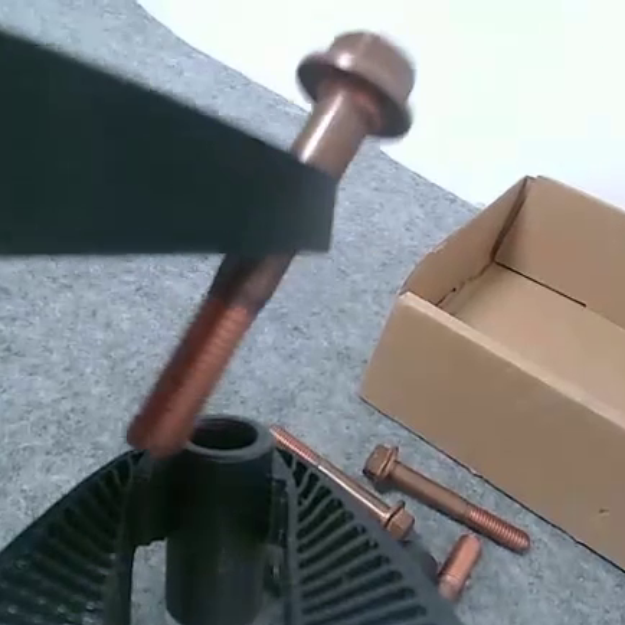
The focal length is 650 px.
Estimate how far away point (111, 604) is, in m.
0.085
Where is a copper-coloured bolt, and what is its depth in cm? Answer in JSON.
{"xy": [383, 468], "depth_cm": 28.4}
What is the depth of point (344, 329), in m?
0.370
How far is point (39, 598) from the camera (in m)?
0.080
